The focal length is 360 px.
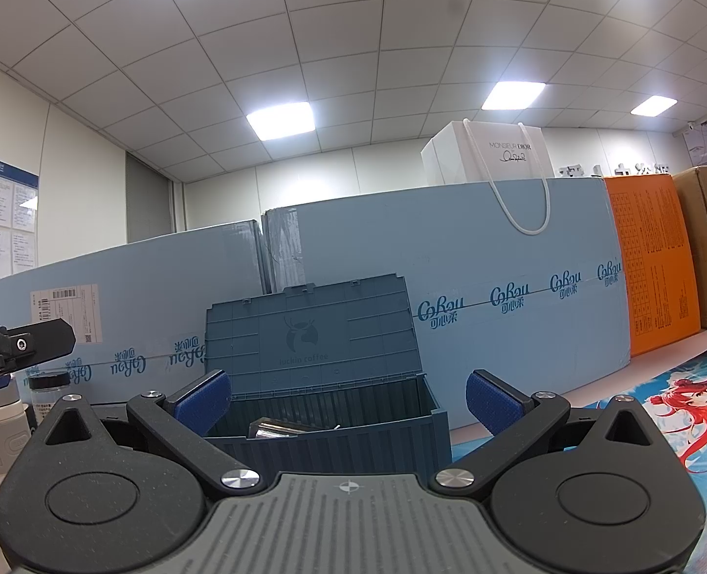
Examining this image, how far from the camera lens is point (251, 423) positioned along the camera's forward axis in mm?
291

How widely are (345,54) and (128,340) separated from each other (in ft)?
8.621

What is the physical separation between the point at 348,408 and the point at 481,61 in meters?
3.168

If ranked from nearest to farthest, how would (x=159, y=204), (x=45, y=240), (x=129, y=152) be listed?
1. (x=45, y=240)
2. (x=129, y=152)
3. (x=159, y=204)

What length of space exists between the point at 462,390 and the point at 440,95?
11.198ft

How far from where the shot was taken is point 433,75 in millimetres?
2736

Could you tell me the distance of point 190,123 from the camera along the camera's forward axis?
279.8cm

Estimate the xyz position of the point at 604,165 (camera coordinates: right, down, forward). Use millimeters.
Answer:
(3398, -1639, 3901)

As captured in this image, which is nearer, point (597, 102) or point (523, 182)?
point (523, 182)

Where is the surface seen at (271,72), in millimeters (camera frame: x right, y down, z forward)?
(-610, -1612, 2355)

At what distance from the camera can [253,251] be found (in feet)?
1.288

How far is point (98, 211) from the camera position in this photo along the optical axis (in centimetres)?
244.0

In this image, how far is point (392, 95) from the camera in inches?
118.98

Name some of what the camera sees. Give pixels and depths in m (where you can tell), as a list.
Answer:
- orange box [653,265]: 0.436 m
- blue plastic storage box [360,438]: 0.199 m
- printed anime mat [678,416]
- clear jar [50,396]

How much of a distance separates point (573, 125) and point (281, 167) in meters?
3.852

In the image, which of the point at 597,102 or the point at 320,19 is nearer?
the point at 320,19

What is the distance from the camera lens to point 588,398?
352mm

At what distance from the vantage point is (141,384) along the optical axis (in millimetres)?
372
